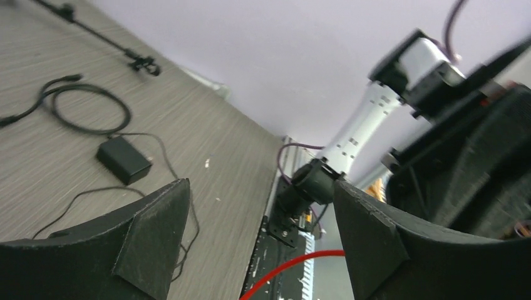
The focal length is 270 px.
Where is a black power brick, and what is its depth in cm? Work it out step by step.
Location: (118, 155)
Opposite edges: (104, 142), (141, 177)
Span in the image = √((141 - 104)² + (177 - 142)²) = 51 px
Physical span ≈ 7.6 cm
Distance from the camera = focal length · physical span / span in the image = 270 · 7.6 / 51 = 40.2 cm
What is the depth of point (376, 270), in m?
0.092
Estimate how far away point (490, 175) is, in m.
0.160
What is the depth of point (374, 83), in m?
0.528
